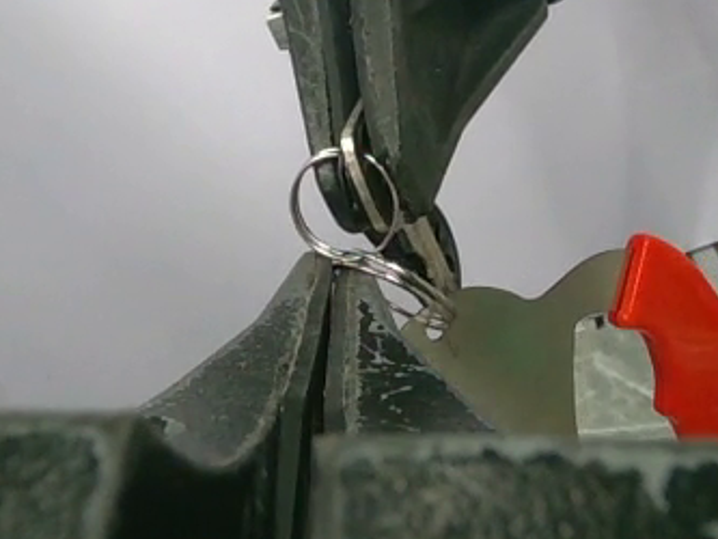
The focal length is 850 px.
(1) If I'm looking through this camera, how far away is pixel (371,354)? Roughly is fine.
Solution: Approximately 10 centimeters.
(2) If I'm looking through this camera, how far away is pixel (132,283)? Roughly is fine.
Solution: Approximately 86 centimeters.
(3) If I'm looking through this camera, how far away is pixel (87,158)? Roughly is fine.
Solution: Approximately 79 centimeters.
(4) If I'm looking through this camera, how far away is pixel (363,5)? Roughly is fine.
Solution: Approximately 14 centimeters.
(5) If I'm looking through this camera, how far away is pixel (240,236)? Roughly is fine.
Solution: Approximately 82 centimeters.
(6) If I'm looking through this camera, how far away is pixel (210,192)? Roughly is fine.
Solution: Approximately 80 centimeters.
